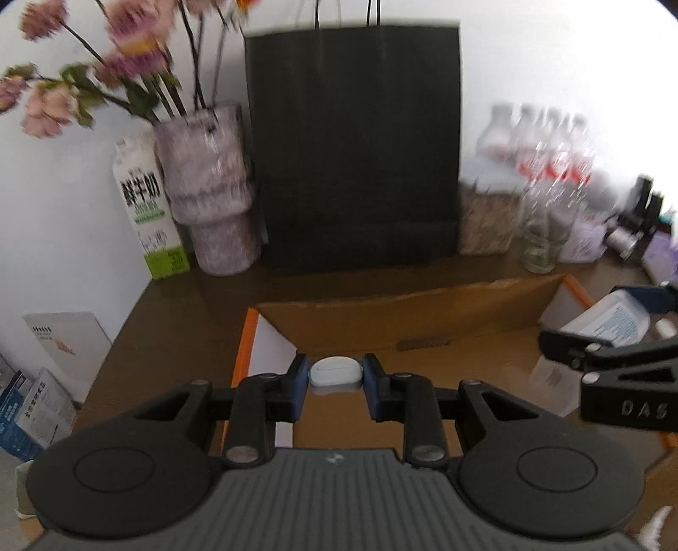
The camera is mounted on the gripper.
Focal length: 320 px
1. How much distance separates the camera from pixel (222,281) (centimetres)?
45.0
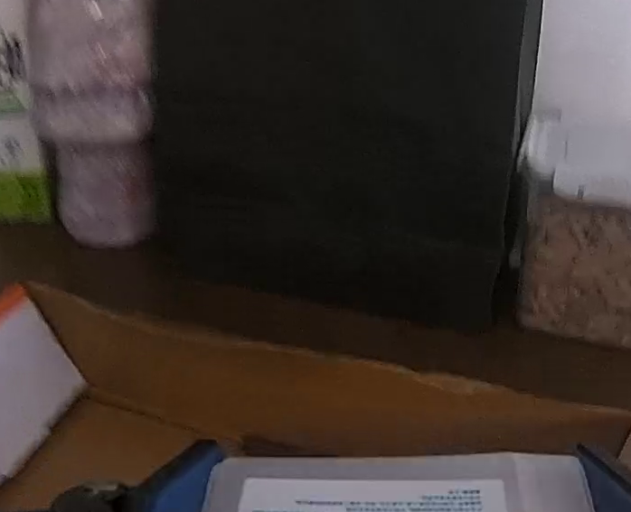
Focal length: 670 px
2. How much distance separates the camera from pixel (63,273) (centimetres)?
51.5
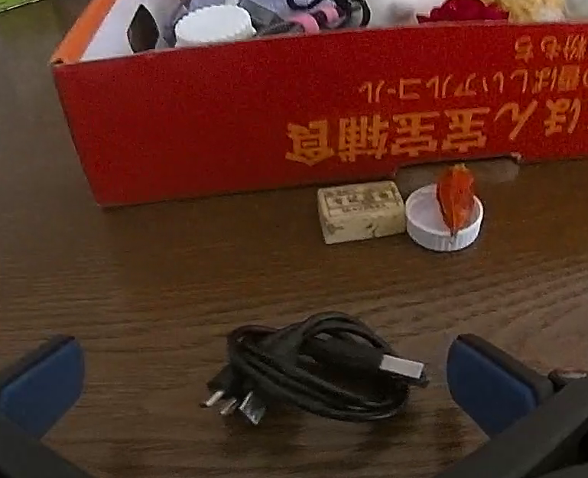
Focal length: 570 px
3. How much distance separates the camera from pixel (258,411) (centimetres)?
15.4
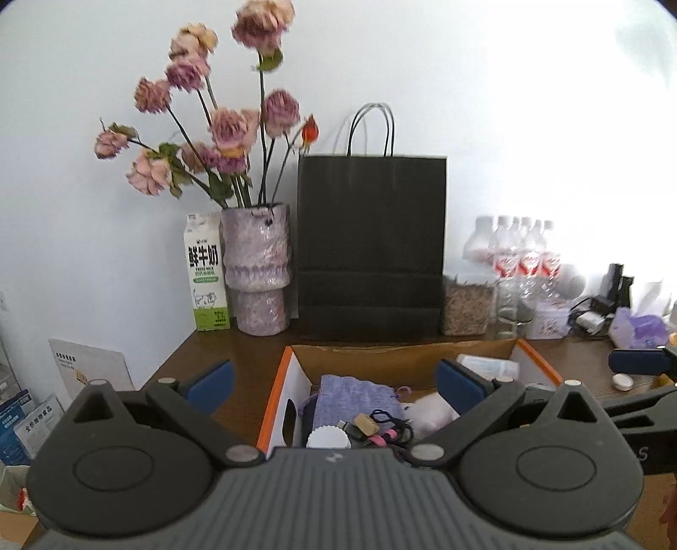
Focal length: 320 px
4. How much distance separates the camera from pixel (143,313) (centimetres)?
72.2
